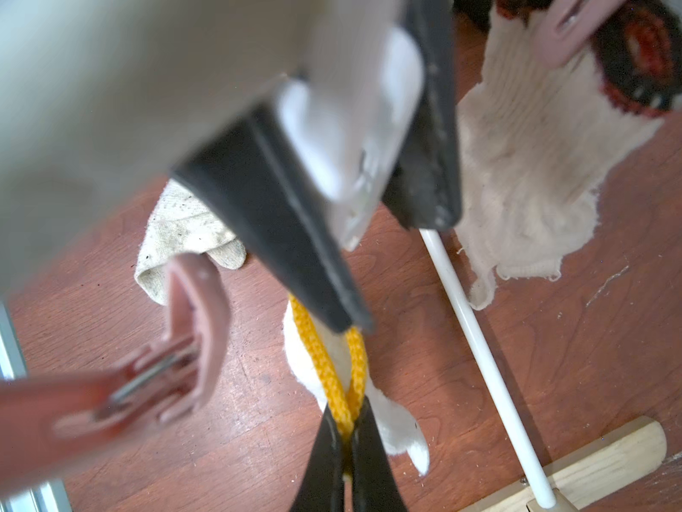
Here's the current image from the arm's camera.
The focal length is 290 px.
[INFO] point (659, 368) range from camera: 24.5 cm.
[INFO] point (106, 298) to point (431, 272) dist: 31.1 cm.
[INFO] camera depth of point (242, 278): 27.5 cm.
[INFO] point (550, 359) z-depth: 25.0 cm.
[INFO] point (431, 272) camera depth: 26.1 cm.
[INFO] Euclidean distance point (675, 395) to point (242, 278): 39.9 cm.
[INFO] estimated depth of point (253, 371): 26.9 cm.
